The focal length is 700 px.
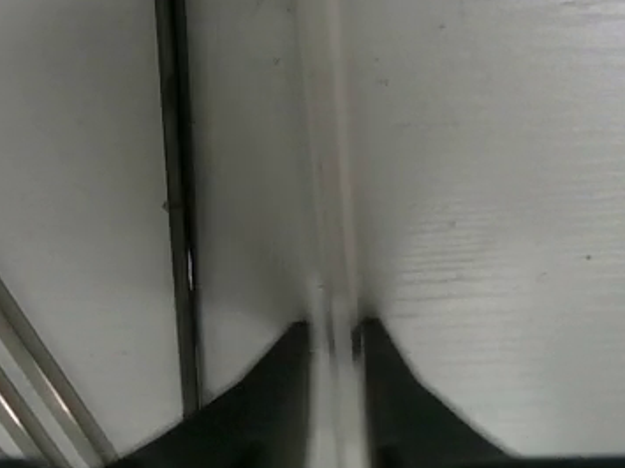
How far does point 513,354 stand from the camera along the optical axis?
0.151 m

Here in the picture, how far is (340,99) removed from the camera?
110mm

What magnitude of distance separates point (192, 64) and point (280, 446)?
0.057 metres

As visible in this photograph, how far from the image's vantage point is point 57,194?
0.127 metres

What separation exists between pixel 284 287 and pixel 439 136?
4.7 centimetres

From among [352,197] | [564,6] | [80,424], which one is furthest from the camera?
[80,424]

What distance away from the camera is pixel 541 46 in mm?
101

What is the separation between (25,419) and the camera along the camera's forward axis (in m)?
0.182

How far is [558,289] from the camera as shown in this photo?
0.136 meters

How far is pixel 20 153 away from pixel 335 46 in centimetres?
5.8

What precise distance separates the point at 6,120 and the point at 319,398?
9.3cm

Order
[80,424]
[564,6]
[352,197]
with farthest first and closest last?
[80,424] → [352,197] → [564,6]

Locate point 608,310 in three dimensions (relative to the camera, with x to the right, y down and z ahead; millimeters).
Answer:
(61, 16, 140)

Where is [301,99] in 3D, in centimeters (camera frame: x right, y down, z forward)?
(-0.2, -2.1, 11.0)

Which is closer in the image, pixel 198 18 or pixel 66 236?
pixel 198 18

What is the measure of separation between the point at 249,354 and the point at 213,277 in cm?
2.5

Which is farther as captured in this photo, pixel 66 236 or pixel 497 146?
pixel 66 236

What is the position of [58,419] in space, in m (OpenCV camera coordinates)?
(-0.064, 0.047, 0.181)

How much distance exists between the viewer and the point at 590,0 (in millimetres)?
95

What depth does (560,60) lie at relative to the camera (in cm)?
10.2

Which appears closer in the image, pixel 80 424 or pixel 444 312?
pixel 444 312

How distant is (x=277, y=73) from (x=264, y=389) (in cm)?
4.8

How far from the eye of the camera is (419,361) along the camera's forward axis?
155 millimetres
